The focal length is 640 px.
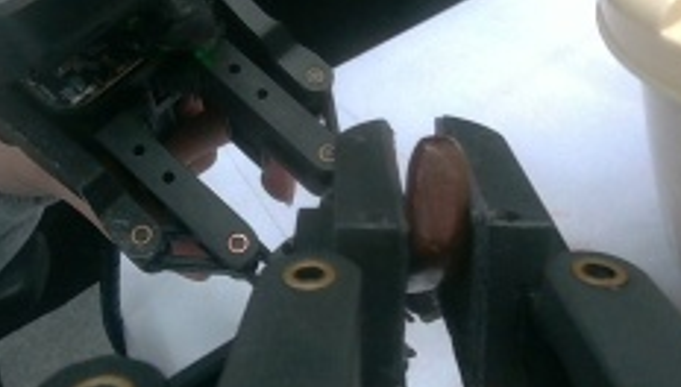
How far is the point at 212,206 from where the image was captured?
153mm

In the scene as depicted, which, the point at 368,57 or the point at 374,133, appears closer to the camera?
the point at 374,133

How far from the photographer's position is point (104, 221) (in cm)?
15.1

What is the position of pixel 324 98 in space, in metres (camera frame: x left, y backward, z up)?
(0.004, -0.170, 0.026)

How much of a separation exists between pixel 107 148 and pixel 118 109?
0.012 m

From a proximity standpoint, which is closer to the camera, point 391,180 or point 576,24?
point 391,180

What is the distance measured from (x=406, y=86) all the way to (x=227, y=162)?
14.9 centimetres

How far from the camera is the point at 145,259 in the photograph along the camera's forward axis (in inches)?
5.96

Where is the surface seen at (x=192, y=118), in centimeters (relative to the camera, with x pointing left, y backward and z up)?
(4.5, -19.6, 2.3)

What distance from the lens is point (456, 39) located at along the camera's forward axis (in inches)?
20.67

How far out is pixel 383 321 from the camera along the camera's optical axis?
3.19 inches

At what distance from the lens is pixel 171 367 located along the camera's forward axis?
34.2 cm

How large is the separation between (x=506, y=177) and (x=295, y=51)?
0.100m

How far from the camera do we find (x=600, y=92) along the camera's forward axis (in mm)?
404

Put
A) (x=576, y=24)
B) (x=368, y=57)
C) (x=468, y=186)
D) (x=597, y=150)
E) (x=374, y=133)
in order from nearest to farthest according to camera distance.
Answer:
(x=468, y=186) < (x=374, y=133) < (x=597, y=150) < (x=576, y=24) < (x=368, y=57)

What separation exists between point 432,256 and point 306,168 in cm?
8.3

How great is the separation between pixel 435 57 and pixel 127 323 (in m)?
0.304

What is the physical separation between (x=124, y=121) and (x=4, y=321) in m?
0.349

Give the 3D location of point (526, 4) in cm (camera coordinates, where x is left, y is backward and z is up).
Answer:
(-16.1, -53.4, 16.3)

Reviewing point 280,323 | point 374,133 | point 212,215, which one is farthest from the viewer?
point 212,215

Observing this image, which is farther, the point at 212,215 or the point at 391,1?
the point at 391,1

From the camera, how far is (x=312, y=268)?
0.073 m

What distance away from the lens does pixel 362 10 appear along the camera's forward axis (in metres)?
1.241
